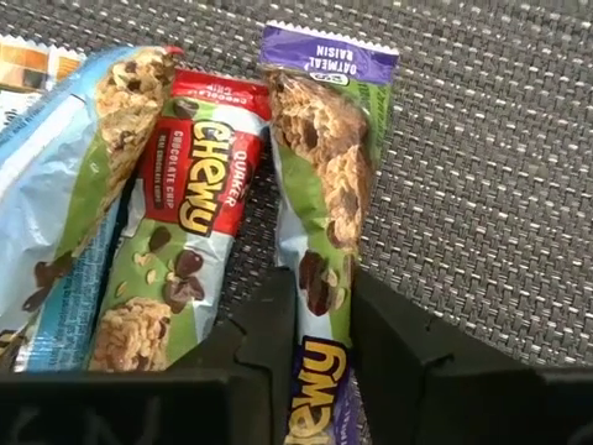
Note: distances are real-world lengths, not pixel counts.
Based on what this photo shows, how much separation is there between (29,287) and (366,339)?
0.076 meters

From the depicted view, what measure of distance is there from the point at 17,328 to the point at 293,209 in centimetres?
7.1

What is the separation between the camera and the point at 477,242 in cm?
12.5

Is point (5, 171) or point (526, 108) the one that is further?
point (526, 108)

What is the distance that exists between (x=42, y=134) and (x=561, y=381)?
10.4 centimetres

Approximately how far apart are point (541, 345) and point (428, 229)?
0.048 metres

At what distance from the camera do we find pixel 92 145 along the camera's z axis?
9.2cm

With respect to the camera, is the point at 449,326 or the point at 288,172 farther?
the point at 288,172

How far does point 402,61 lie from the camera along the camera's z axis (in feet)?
0.432

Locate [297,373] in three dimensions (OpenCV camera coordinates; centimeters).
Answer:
(0.0, 3.3, 8.9)

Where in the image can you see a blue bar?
(14, 210)

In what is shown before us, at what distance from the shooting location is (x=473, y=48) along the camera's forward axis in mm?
132

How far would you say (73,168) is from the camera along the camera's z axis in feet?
0.298

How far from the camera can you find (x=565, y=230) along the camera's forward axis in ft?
0.410

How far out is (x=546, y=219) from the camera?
125 millimetres

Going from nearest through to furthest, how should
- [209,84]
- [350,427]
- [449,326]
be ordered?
[449,326], [350,427], [209,84]

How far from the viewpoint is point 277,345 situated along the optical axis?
0.067 meters

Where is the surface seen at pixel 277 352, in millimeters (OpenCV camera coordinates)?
(-3, 21, 66)
